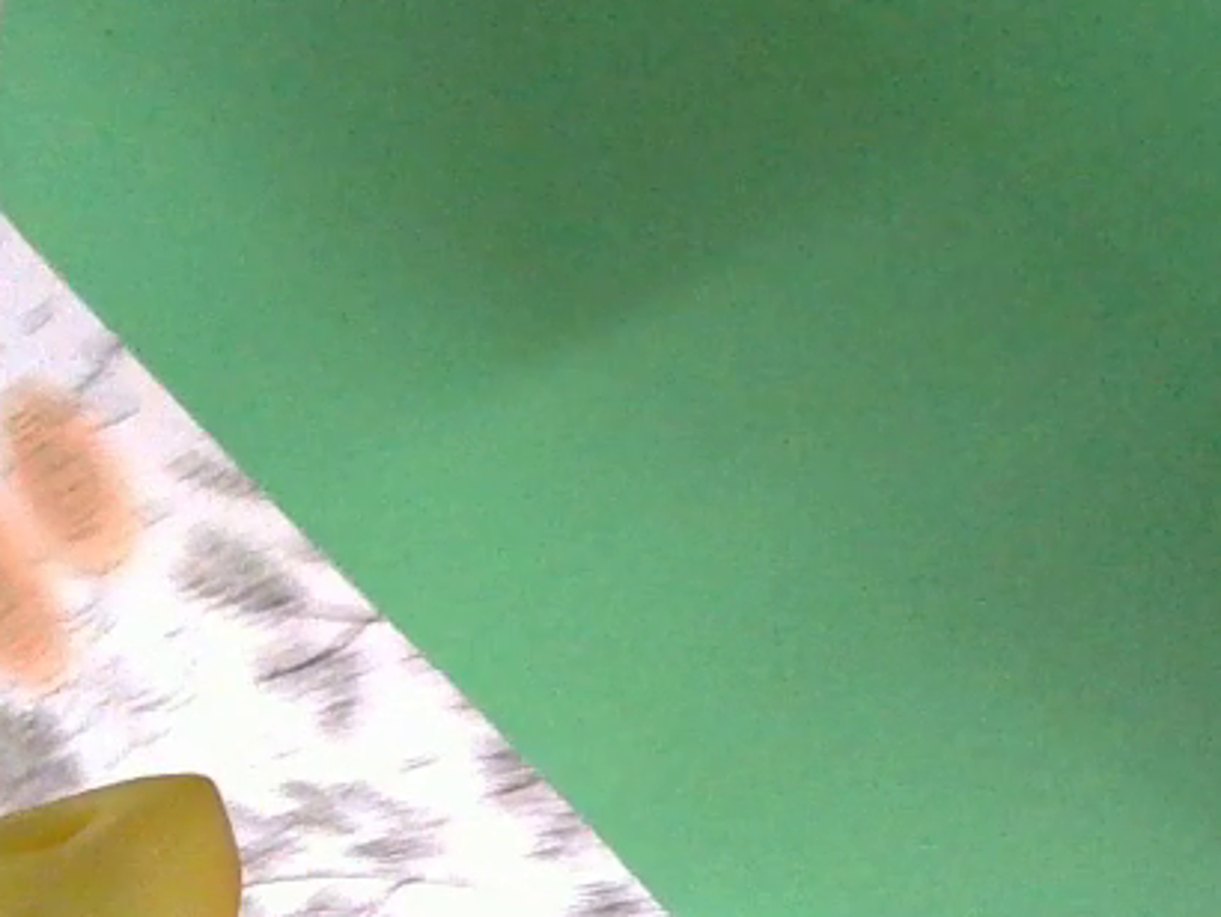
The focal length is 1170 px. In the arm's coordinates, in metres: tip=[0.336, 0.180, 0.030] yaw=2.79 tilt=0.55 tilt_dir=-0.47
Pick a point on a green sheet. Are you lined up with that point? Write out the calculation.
Green sheet: at (930, 236)
Going straight down, the gripper lands at: (860, 701)
Offset right in the picture ~ 0.005 m
Offset up in the picture ~ 0.045 m
Picture right, in the arm's axes = (cos(yaw), sin(yaw)) = (cos(2.79), sin(2.79)) = (-0.939, 0.344)
Picture up, in the arm's axes = (-sin(yaw), cos(yaw)) = (-0.344, -0.939)
Move = offset right * picture right + offset up * picture up = 0.005 * (-0.939, 0.344) + 0.045 * (-0.344, -0.939) = (-0.020, -0.041) m
New position = tip + move = (0.336, 0.180) + (-0.020, -0.041) = (0.316, 0.139) m
Distance to move = sqrt((-0.020)**2 + (-0.041)**2) = 0.046 m
Lined up (within 0.02 m)? 0.046 >= 0.02, so no
